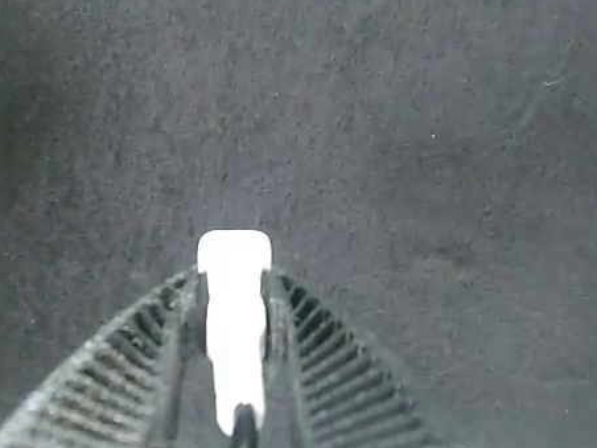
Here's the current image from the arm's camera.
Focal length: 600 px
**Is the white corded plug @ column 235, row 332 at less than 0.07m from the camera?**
no

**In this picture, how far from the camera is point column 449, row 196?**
0.195m

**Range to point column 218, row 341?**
0.119m

